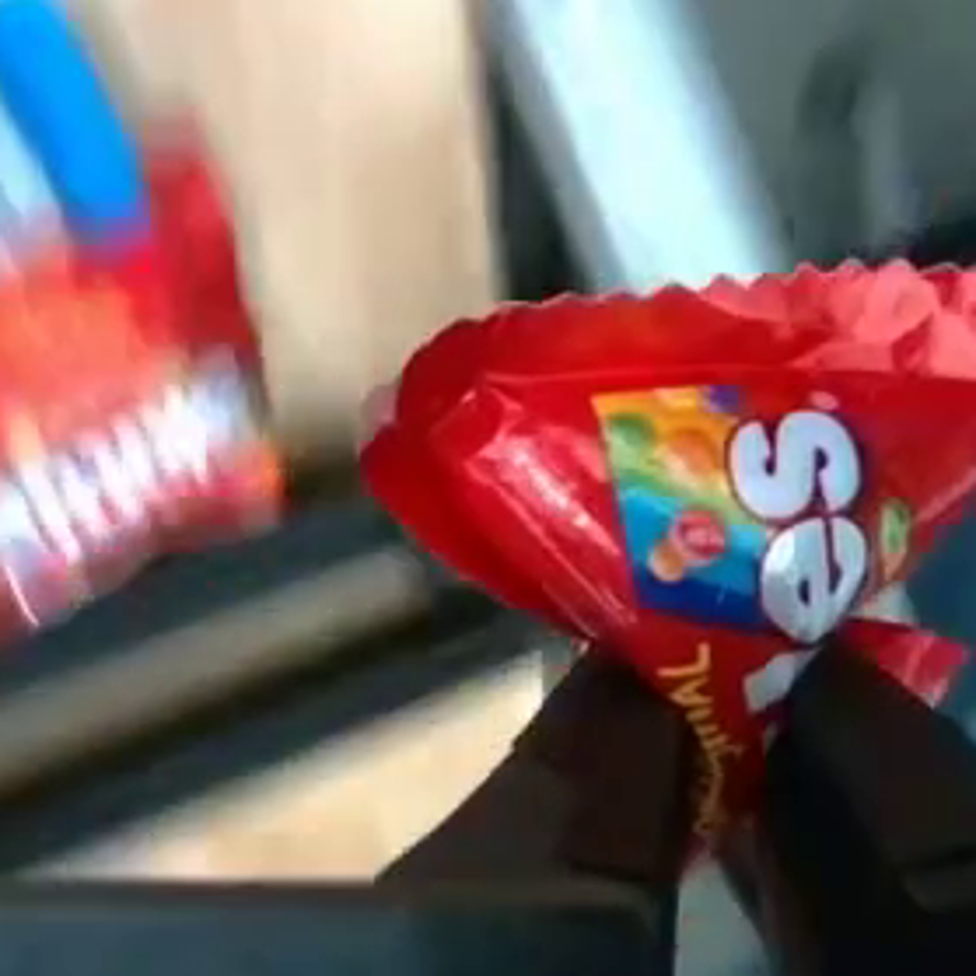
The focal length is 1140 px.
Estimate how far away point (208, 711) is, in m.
0.234
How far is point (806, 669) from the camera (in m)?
0.088
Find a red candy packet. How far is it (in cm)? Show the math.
Location: (687, 460)
Edge pixels: (568, 630), (944, 269)
Apparent size = √((944 - 568)² + (630 - 269)²) = 521 px
Real size ≈ 3.9 cm
Depth = focal length × real size / apparent size = 1140 × 3.9 / 521 = 8.5 cm
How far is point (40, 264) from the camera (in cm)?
16.5
